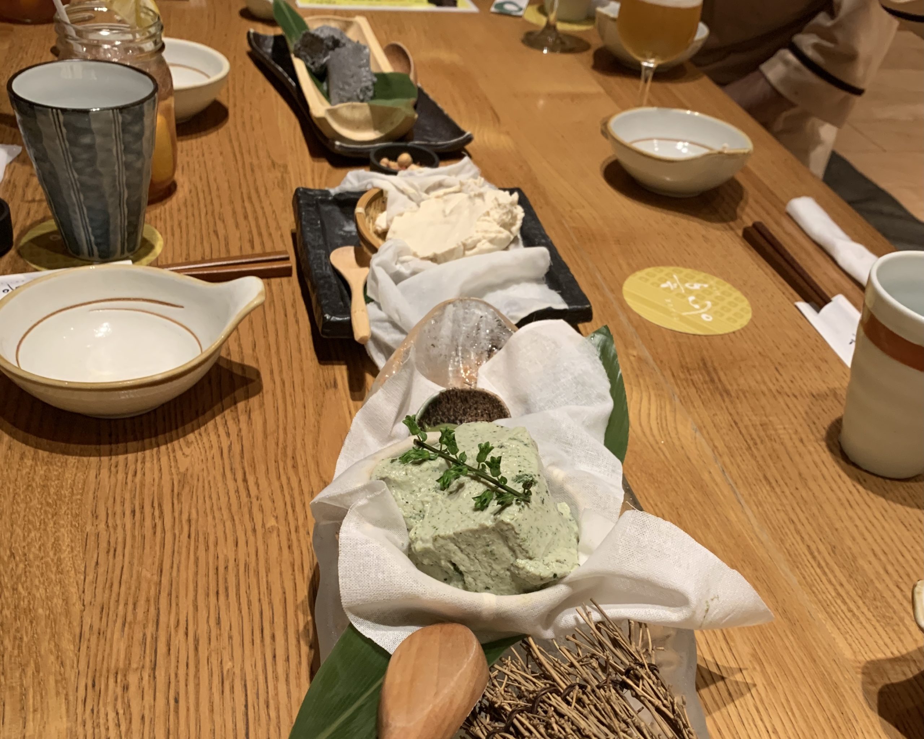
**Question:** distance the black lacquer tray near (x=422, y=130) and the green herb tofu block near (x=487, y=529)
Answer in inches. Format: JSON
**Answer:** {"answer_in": 22.0}

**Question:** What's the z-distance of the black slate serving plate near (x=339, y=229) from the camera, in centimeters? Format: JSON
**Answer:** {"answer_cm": 88.2}

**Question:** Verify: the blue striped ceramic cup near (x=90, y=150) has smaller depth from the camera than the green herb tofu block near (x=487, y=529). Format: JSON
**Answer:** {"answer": false}

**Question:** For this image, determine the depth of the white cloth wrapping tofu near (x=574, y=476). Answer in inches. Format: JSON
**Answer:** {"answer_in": 24.7}

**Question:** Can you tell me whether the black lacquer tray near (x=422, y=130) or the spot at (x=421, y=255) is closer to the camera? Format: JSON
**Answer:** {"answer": "spot at (x=421, y=255)"}

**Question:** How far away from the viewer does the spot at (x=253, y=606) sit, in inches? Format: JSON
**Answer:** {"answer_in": 24.7}

